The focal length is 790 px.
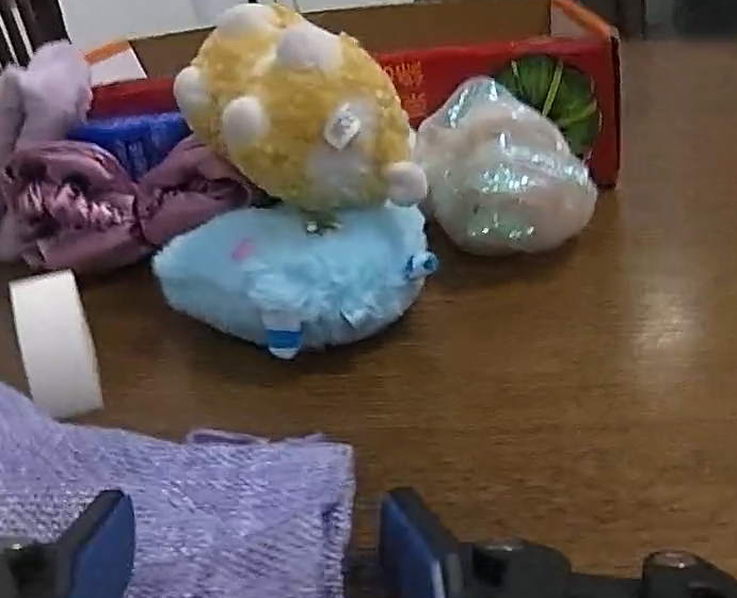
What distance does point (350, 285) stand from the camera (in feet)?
0.75

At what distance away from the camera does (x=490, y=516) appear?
0.562 feet

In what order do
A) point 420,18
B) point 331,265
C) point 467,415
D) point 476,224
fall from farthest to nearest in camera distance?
point 420,18 > point 476,224 > point 331,265 > point 467,415

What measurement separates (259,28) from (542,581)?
216 mm

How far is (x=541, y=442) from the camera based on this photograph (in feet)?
0.63

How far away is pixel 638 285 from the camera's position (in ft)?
0.87

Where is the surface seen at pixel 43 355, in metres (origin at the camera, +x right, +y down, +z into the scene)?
(-0.094, 0.016, 0.216)

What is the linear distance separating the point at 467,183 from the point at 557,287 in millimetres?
47

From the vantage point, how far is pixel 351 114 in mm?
219

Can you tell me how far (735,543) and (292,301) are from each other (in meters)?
0.13

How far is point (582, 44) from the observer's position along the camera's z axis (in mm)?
330

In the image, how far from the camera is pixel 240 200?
0.29 meters

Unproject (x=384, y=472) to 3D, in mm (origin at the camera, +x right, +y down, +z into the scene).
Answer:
(4, 42, 189)

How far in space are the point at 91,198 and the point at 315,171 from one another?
12.7 cm

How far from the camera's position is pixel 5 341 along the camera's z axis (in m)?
0.27

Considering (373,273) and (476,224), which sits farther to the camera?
(476,224)

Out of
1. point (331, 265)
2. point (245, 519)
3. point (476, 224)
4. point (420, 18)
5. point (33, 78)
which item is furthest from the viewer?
point (420, 18)

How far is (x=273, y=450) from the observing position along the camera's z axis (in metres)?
0.16

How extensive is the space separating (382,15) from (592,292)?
348 mm

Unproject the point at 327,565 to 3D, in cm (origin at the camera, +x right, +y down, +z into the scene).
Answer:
(-0.6, 4.7, 13.5)

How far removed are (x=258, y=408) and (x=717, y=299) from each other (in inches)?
6.12

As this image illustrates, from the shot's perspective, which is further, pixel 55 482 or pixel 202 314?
pixel 202 314

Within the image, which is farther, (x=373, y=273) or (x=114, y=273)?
(x=114, y=273)
